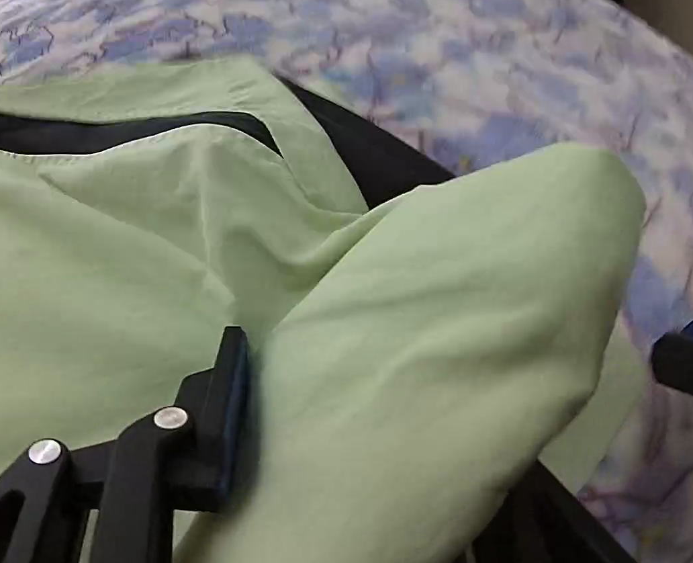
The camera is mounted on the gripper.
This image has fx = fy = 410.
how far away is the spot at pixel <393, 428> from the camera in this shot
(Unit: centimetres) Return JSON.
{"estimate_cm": 7.2}
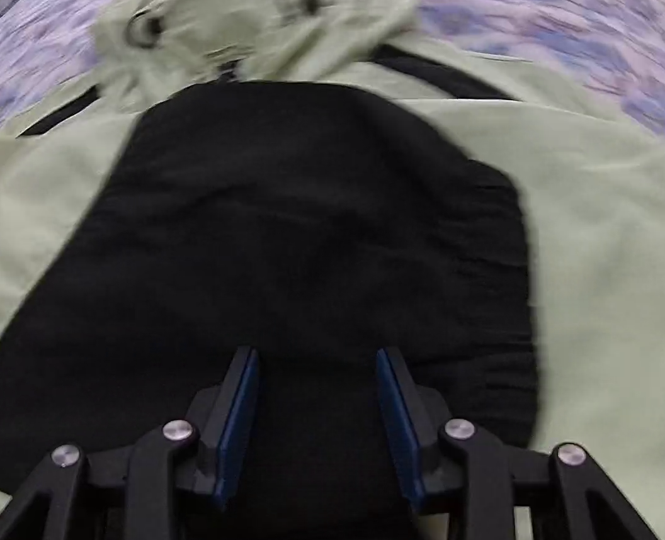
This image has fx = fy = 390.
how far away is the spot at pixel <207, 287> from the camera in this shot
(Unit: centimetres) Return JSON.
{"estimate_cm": 12.7}
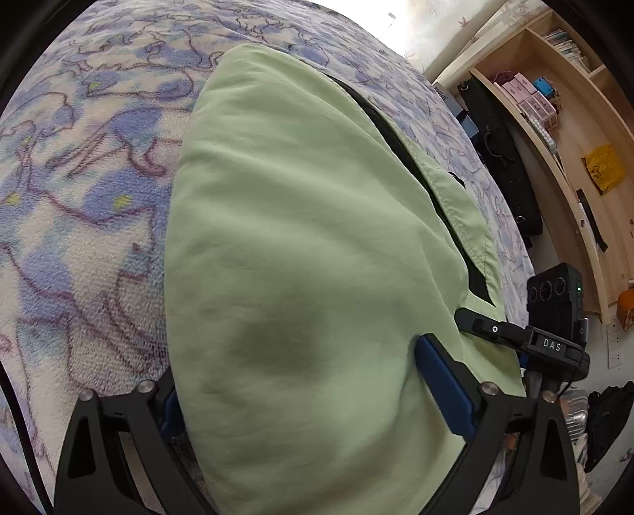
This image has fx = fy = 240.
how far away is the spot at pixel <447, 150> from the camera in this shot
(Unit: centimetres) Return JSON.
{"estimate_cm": 37.4}
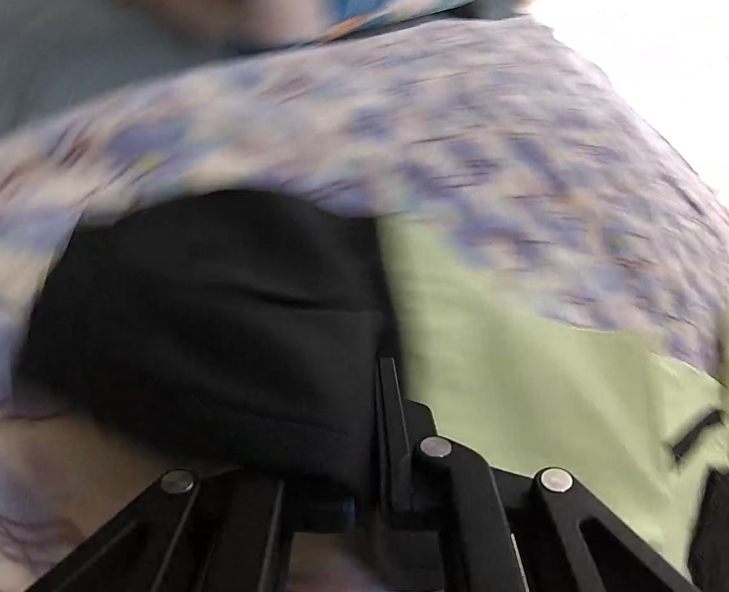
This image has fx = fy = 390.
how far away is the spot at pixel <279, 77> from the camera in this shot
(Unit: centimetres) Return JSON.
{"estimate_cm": 27.3}
